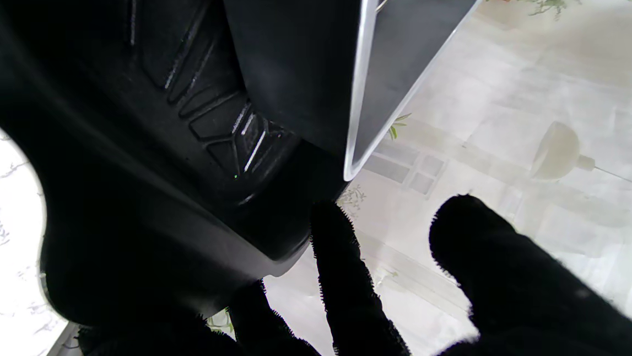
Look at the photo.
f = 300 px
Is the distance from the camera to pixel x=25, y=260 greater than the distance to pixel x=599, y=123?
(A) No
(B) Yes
A
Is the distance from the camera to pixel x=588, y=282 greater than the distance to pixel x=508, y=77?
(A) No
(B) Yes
A
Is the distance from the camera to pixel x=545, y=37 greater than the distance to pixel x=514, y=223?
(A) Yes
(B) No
A
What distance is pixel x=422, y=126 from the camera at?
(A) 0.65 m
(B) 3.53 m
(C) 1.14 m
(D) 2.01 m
A
